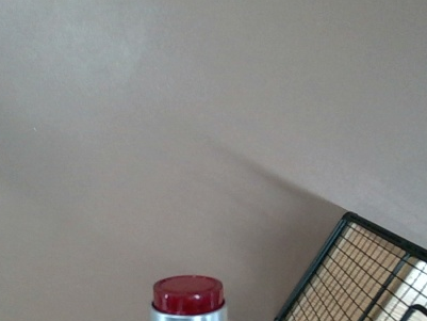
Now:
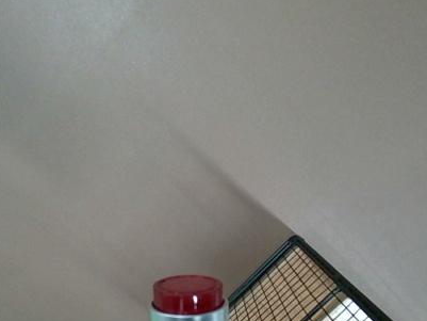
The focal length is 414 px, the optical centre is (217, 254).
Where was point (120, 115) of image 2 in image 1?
[157, 140]
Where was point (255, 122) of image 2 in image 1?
[284, 113]
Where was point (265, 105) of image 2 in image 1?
[290, 94]
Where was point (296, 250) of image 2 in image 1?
[352, 226]
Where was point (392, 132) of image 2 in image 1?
[423, 87]
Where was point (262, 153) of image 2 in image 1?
[298, 141]
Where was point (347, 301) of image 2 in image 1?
[421, 264]
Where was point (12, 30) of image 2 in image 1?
[45, 89]
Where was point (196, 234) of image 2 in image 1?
[252, 233]
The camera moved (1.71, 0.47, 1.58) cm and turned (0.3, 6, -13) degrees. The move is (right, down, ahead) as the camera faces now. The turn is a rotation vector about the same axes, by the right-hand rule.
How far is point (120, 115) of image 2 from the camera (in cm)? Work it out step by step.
Same point in image 1: (157, 140)
Lens distortion: small
Without the rotation = (157, 140) rotated by (-0.3, -6, 13) degrees = (140, 125)
Disparity in x = 140 - 120 = 20 px
Pixels from centre = 140 - 217 = -77 px
Depth = (focal length * move right - pixels from centre * move ahead) / disparity = (414 * 1.71 - (-77) * 1.58) / 20 = (707.94 - (-121.66)) / 20 = 829.6 / 20 = 41.5 cm
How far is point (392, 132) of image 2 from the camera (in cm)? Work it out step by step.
Same point in image 1: (423, 87)
Lens distortion: small
Without the rotation = (423, 87) rotated by (-0.3, -6, 13) degrees = (401, 141)
Disparity in x = 401 - 392 = 9 px, too small to triangulate
Depth by eye: about 43.4 cm
